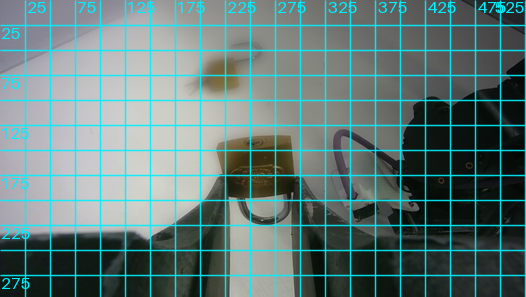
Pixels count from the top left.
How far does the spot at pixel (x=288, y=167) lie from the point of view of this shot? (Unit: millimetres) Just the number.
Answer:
135
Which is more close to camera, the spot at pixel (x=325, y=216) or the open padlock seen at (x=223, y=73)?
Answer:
spot at pixel (x=325, y=216)
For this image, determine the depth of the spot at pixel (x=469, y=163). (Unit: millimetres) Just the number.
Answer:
169
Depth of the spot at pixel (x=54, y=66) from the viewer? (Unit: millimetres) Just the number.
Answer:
526
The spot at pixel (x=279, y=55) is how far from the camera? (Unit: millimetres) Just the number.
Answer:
525
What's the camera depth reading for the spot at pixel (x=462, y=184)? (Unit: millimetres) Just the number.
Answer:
181
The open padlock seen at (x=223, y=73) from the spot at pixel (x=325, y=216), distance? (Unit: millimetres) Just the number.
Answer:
439
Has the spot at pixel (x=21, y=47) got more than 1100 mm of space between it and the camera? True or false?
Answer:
False.
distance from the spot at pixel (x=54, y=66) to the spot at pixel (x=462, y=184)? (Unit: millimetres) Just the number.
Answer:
681
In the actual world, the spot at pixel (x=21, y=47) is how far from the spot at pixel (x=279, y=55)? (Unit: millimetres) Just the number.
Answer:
518
